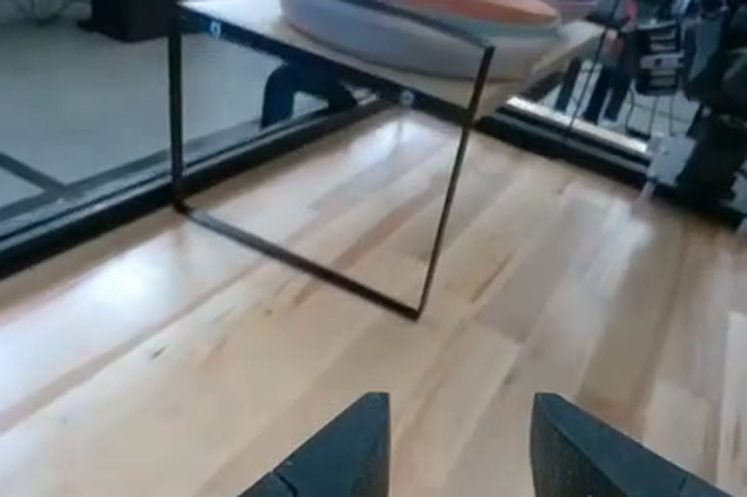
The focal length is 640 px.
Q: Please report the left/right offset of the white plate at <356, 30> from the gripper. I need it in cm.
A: 4.0 to the left
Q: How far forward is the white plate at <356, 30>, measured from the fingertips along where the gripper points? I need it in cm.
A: 27.8
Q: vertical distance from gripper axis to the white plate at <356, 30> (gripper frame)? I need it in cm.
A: 8.1 up
